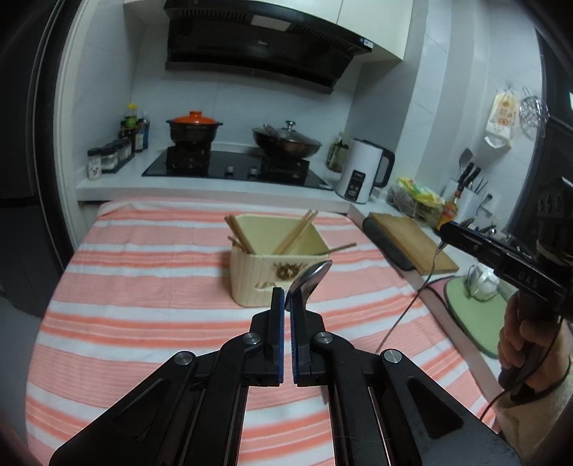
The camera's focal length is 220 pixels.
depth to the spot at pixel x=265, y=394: 0.26 metres
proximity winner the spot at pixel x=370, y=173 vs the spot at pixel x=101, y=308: The spot at pixel x=101, y=308
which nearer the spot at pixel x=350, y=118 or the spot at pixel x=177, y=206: The spot at pixel x=177, y=206
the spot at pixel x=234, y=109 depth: 1.02 metres
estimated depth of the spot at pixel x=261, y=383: 0.07 metres
